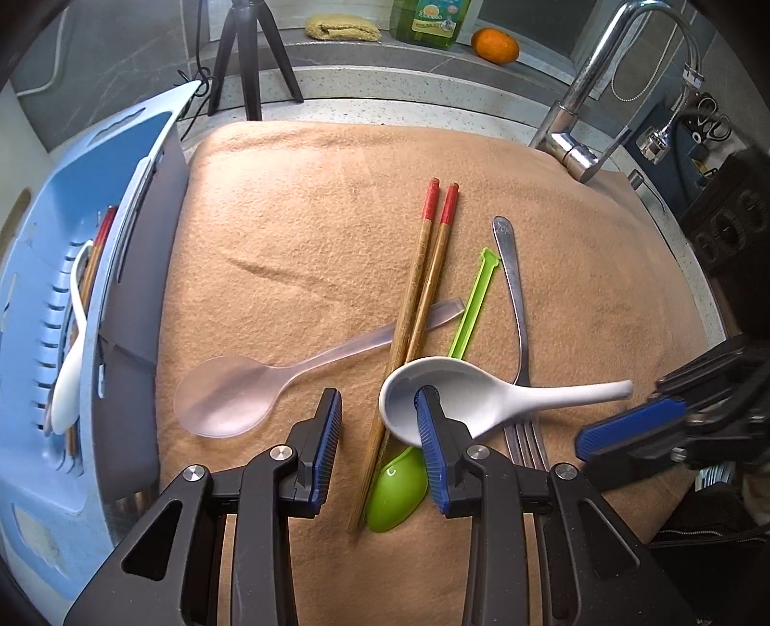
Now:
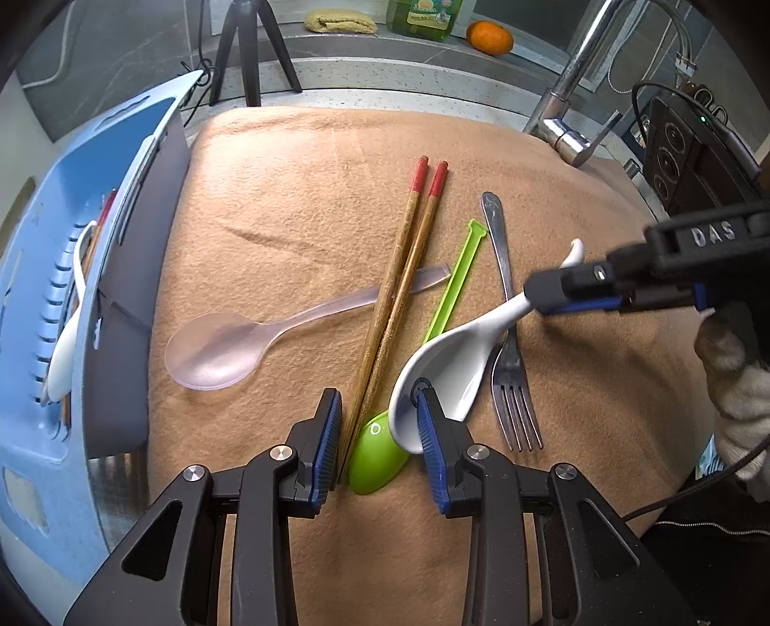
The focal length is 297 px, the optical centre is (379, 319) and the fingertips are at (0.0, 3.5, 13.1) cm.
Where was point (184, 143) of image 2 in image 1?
[182, 159]
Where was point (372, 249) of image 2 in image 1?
[384, 284]
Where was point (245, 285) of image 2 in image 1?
[252, 324]
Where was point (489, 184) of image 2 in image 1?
[500, 206]
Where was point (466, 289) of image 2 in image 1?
[479, 324]
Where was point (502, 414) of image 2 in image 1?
[513, 449]
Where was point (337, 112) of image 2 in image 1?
[341, 128]
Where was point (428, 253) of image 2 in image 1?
[441, 287]
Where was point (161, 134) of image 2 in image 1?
[158, 154]
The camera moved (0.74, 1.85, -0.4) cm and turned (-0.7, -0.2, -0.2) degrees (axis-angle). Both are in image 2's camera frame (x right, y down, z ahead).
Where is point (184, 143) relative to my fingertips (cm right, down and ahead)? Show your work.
Match in image 1: (182, 159)
Lens distortion: too large to triangulate
Depth: about 17.1 cm
Right of the camera: about -15.9 cm
Down from the camera: about -14.4 cm
Offset = (right, down, depth) - fingertips = (-15.9, -14.4, 17.1) - (0.0, 3.5, 13.1) = (-15.9, -17.9, 4.0) cm
Between the fingers? no
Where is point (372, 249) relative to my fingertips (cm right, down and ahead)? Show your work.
Match in image 1: (384, 284)
Lens distortion: small
Without the rotation = (384, 284) rotated by (0.7, 0.2, 0.2) degrees = (385, 280)
Shift in y = 280 - 249 = 31 px
Pixels from centre = 280 - 319 = -39 px
Depth = (focal length * move down - pixels from centre * move ahead) / shift = (297 * 1.85 - (-39) * (-0.4)) / 31 = (549.45 - 15.6) / 31 = 533.85 / 31 = 17.2 cm
Right of the camera = (x - centre x) * depth / focal length = (372 - 379) * 17.2 / 297 = -0.4 cm
Down from the camera = (y - centre y) * depth / focal length = (249 - 319) * 17.2 / 297 = -4.1 cm
Offset = (right, down, depth) - fingertips = (-0.4, -4.1, 17.2) - (0.0, 3.5, 13.1) = (-0.4, -7.6, 4.1) cm
Between the fingers? no
